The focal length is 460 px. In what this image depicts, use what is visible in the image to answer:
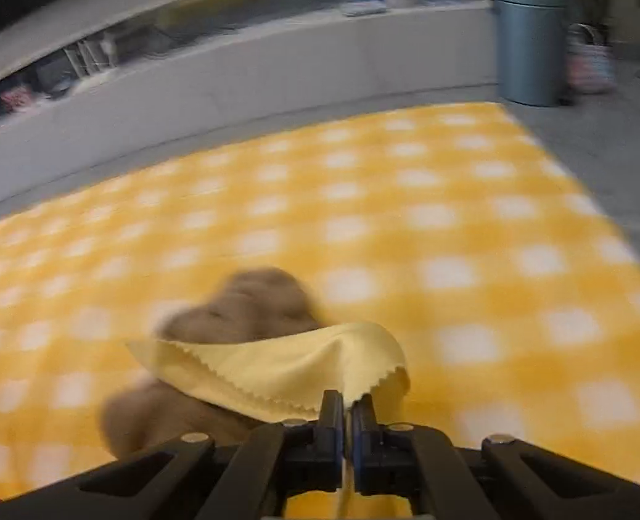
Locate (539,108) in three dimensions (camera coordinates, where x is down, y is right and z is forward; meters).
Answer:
(-0.512, 0.709, 1.344)

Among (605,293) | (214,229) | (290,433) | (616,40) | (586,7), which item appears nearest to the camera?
(290,433)

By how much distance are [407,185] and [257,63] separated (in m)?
1.32

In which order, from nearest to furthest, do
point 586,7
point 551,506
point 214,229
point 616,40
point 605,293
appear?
point 551,506 < point 605,293 < point 214,229 < point 586,7 < point 616,40

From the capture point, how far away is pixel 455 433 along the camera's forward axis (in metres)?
0.20

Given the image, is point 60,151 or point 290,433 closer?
point 290,433

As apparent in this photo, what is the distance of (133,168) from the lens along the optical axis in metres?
1.55

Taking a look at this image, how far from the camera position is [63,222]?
17.44 inches

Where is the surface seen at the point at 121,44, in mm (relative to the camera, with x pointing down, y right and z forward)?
(-874, -803, 1594)

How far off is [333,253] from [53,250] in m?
0.29

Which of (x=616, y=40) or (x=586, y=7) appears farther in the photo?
(x=616, y=40)

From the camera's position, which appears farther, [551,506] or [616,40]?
[616,40]

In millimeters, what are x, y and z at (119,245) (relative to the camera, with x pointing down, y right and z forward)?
(-14, -175, 376)

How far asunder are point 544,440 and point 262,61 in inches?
60.57

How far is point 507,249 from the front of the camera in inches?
11.06

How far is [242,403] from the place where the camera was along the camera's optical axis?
0.499ft

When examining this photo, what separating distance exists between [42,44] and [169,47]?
23.65 inches

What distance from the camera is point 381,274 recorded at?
286 millimetres

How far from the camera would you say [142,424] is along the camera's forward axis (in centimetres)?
17.8

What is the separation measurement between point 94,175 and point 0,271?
1353 millimetres

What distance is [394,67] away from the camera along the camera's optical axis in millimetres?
1507

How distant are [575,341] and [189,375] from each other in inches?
7.65

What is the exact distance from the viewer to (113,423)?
0.19 m
